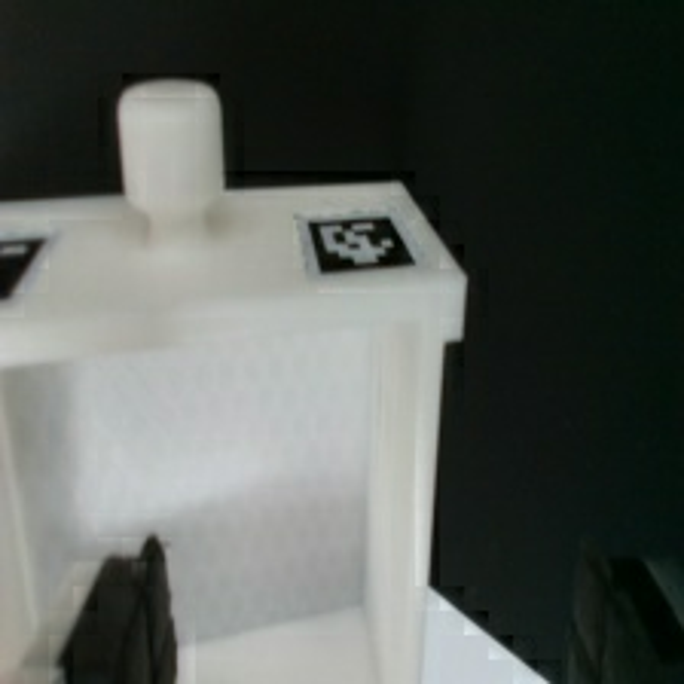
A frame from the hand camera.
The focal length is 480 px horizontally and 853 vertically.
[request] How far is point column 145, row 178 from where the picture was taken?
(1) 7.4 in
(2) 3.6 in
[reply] 2
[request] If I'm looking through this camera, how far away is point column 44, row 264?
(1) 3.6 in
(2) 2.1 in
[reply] 1
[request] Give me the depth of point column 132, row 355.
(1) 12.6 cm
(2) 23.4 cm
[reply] 1
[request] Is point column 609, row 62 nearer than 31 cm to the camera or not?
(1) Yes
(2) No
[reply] 1
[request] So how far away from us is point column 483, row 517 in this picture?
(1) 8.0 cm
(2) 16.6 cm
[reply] 2
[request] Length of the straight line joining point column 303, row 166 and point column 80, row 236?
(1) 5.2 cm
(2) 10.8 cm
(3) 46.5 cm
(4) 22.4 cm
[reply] 1
